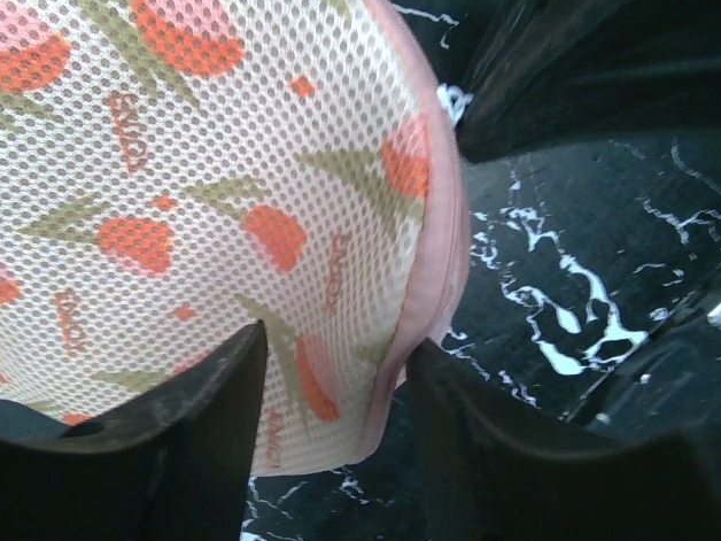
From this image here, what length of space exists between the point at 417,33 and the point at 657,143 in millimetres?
107

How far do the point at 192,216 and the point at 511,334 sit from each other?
0.468ft

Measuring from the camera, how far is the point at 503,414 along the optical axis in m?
0.082

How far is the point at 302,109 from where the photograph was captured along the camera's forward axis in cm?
13.1

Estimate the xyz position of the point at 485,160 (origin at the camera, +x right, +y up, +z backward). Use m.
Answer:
(0.033, 0.029, -0.133)

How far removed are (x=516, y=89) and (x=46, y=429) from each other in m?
0.218

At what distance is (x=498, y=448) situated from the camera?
61mm

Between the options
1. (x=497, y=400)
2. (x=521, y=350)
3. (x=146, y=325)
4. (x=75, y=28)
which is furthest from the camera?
(x=521, y=350)

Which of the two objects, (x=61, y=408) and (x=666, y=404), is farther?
(x=666, y=404)

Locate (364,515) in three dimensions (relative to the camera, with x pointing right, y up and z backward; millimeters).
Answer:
(2, -116, -234)

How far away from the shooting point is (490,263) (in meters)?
0.209

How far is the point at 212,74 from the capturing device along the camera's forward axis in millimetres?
130

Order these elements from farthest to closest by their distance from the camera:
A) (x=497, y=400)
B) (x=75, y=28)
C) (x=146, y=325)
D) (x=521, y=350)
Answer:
(x=521, y=350) > (x=146, y=325) > (x=75, y=28) > (x=497, y=400)

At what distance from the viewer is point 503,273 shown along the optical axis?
0.210m

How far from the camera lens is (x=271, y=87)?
13.0 cm

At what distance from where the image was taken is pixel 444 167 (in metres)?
0.117

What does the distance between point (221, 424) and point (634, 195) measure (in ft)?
0.625

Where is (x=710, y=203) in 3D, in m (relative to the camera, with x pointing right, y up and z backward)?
(0.147, 0.028, -0.214)

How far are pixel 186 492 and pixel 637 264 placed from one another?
20.7 centimetres

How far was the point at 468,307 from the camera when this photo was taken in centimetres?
21.2

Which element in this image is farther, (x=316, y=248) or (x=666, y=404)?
(x=666, y=404)

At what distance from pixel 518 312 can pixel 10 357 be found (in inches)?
7.58

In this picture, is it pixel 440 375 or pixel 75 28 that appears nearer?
pixel 440 375
